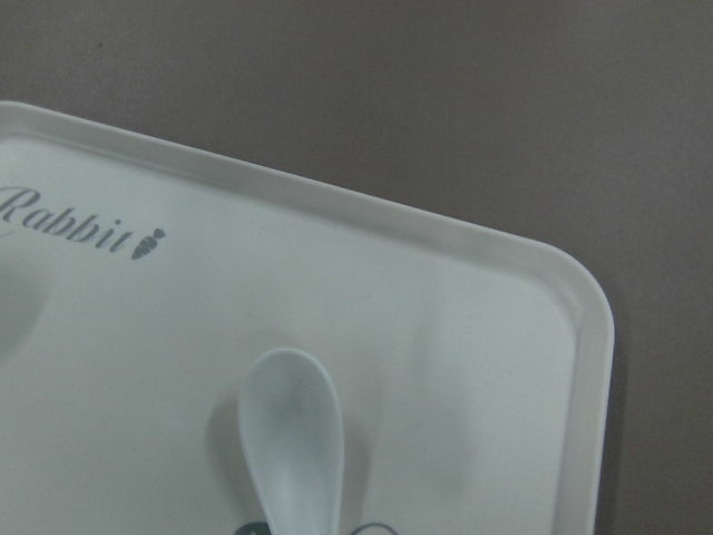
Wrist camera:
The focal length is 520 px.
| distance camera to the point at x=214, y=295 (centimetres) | 22 |
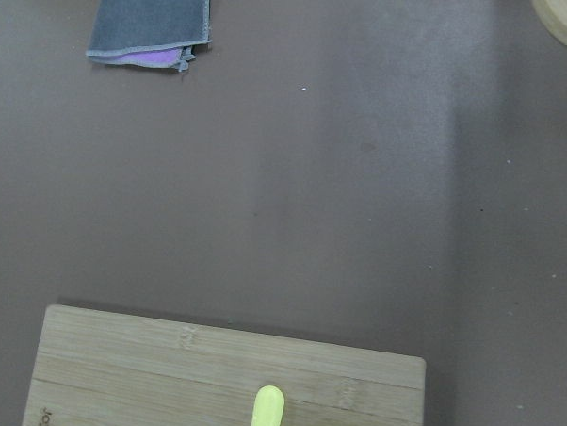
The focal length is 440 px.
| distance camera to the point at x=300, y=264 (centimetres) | 37 |
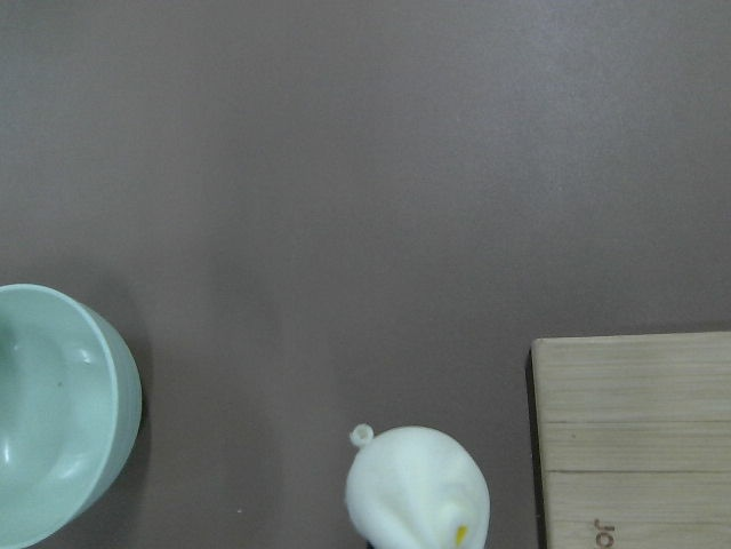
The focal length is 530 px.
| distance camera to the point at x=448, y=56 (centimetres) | 32 |
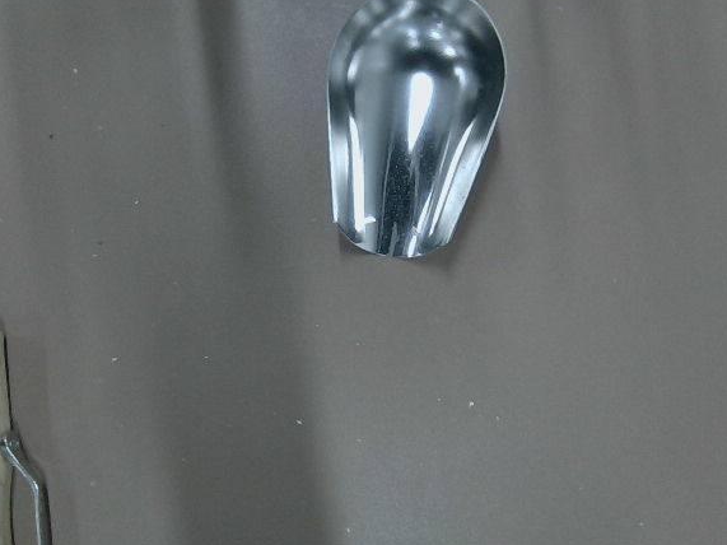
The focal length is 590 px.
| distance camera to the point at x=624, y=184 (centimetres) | 35 |
